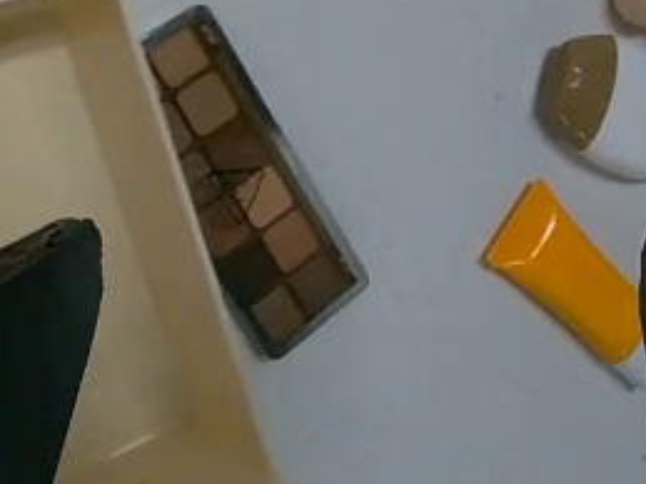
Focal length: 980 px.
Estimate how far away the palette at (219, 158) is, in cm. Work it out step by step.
Physical size ≈ 12.8 cm
Opposite edges: (148, 36), (317, 324)
Size in pixels = √((317 - 148)² + (324 - 36)²) = 334 px
Depth = focal length × physical size / size in pixels = 980 × 12.8 / 334 = 37.6 cm
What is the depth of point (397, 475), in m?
0.411
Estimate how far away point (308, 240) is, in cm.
38.4
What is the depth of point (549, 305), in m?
0.444
